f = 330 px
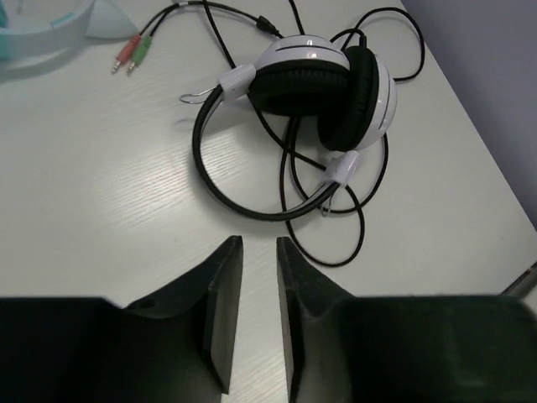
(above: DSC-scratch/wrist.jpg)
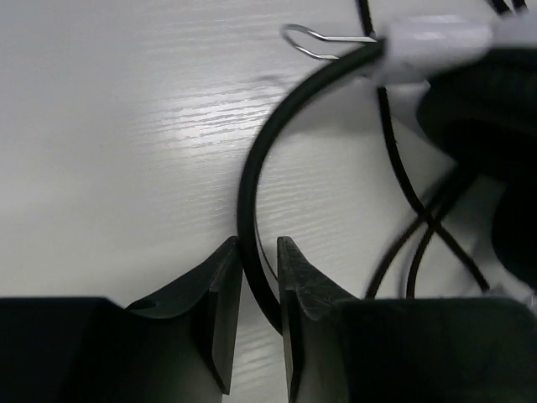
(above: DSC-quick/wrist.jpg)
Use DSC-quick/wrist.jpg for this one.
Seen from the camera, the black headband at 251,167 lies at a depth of 14.4 cm.
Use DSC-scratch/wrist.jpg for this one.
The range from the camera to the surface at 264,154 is 34.9 cm.
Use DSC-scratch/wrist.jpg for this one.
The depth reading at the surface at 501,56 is 40.3 cm.
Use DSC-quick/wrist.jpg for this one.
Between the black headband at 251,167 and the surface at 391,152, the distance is 7.7 cm.
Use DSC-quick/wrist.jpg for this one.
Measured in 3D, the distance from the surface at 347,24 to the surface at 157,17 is 9.3 cm.
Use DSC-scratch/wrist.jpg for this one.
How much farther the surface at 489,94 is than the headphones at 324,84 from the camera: 14.9 cm.
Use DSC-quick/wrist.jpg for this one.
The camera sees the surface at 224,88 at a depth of 15.5 cm.
